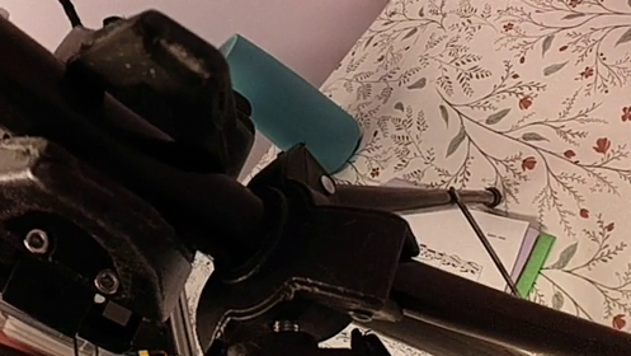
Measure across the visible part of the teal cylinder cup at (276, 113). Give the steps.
Actual span ≈ 8.3 cm
Opposite edges: (262, 132), (302, 79)
Apparent span = √((302 − 262)² + (132 − 79)²) = 66 px
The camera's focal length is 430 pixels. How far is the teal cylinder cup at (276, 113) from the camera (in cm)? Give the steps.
Depth = focal length × actual span / apparent span = 430 × 8.3 / 66 = 54.1 cm
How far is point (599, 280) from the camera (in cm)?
25.5
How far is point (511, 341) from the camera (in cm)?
9.2
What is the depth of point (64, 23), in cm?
64.0
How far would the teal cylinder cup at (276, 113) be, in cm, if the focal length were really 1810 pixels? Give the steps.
Depth = focal length × actual span / apparent span = 1810 × 8.3 / 66 = 227.6 cm
